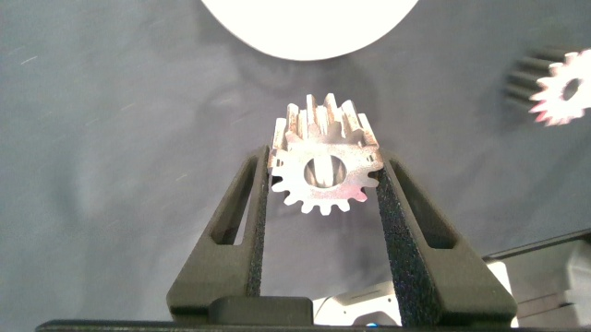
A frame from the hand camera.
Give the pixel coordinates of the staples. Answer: I don't see any staples in this image.
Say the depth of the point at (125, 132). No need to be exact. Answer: Looks like 8 in.
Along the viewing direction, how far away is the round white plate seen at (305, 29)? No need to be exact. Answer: The round white plate seen at (305, 29) sits about 7 in away.
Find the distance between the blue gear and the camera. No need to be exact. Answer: This photo doesn't show any blue gear.
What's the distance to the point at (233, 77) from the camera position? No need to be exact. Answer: Maybe 7 in.
